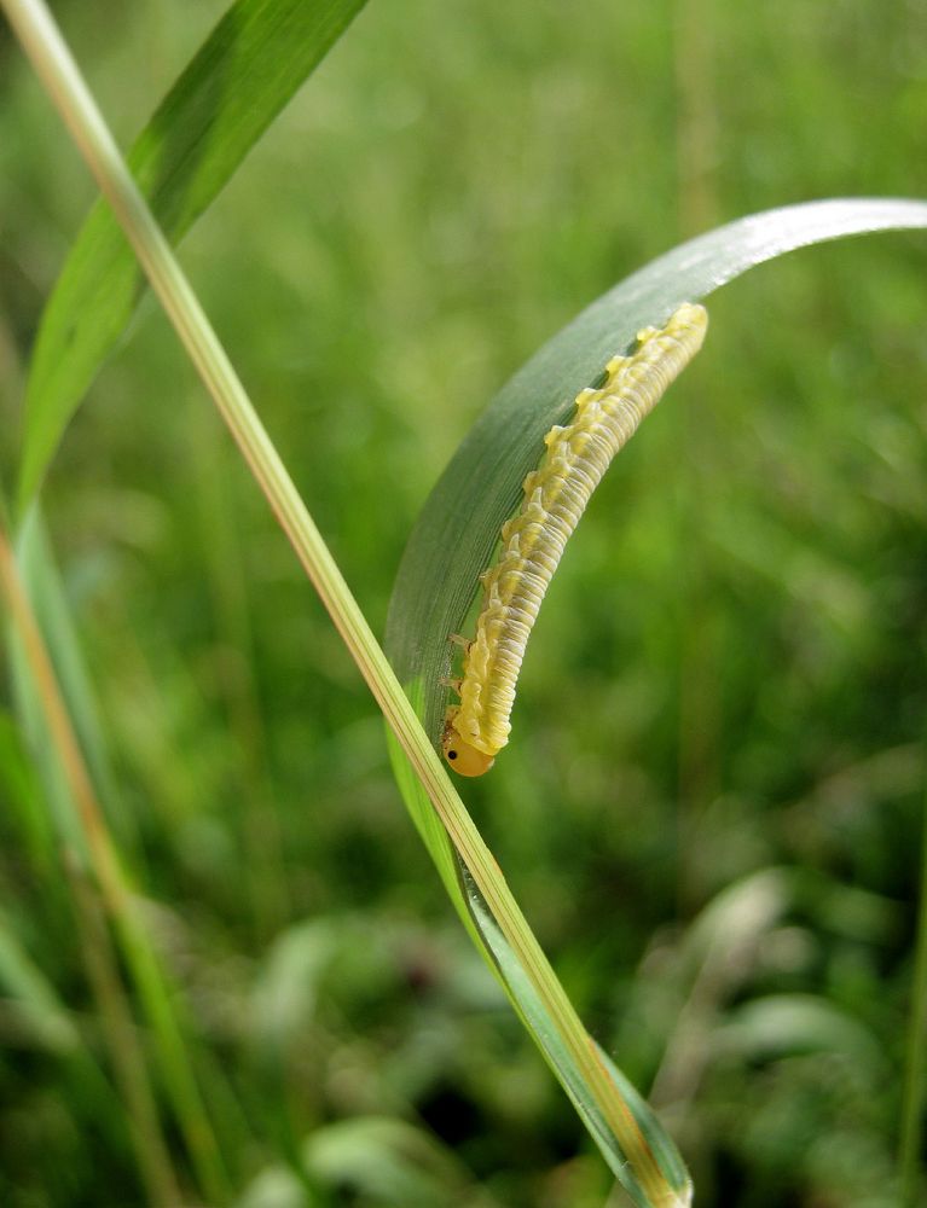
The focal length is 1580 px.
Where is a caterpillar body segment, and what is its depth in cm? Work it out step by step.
Position in the image: (554, 530)
Edge pixels: (445, 755), (688, 302)
Size in the image = sqrt((688 - 445)^2 + (755 - 302)^2) = 514 px
Real size ≈ 2.5 cm
Distance = focal length * real size / size in the image = 1580 * 2.5 / 514 = 7.7 cm
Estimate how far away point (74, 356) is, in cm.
7.5
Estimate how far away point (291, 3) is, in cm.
6.4
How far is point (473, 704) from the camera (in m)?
0.08
